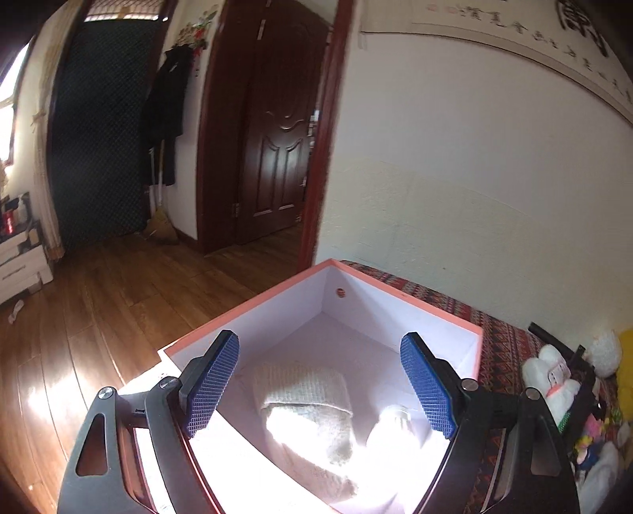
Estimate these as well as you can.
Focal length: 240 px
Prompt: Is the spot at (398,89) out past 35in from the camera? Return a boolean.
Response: false

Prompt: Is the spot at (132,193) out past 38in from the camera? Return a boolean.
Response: true

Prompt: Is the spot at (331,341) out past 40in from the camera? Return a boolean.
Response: false

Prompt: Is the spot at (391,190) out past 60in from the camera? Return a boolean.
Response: false

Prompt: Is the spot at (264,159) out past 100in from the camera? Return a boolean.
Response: false

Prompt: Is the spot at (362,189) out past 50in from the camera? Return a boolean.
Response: false

